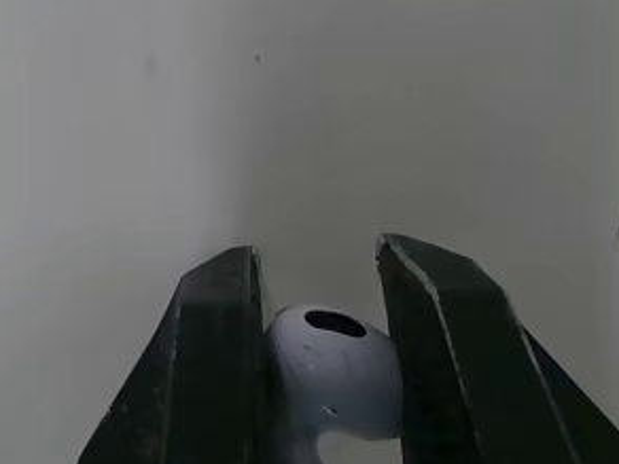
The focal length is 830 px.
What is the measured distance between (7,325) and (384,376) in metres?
0.049

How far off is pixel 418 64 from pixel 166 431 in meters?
0.054

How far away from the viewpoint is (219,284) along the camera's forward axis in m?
0.082

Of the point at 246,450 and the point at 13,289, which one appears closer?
the point at 246,450

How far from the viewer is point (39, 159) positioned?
0.097 m

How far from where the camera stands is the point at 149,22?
94mm

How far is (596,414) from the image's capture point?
0.233 ft

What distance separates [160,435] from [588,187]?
0.065 meters

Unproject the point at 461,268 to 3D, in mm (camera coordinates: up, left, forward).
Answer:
(-4, -16, 87)

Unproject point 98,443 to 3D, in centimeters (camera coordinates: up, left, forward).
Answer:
(-1.7, 1.7, 6.8)

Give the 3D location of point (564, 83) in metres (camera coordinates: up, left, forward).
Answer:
(0.018, -0.031, 0.102)

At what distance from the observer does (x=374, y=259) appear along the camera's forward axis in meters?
0.105

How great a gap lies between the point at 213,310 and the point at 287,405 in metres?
0.014

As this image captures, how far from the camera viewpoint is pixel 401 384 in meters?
0.087

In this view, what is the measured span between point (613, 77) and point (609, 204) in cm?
1.6

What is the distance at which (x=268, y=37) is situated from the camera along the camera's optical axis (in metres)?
0.096

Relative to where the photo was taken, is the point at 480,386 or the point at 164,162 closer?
the point at 480,386

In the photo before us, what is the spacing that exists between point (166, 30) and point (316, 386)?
4.4 centimetres

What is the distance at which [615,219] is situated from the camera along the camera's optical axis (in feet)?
0.353

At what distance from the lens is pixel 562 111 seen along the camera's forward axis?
0.103m
